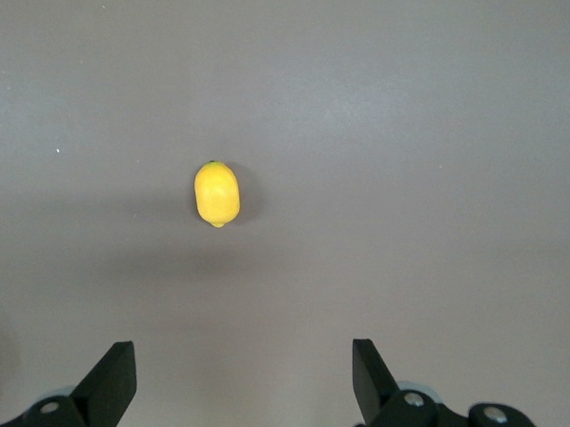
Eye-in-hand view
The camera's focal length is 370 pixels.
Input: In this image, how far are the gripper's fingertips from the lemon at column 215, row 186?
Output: Approximately 349 mm.
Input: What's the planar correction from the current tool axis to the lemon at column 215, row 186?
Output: 56 mm to the left and 55 mm up.
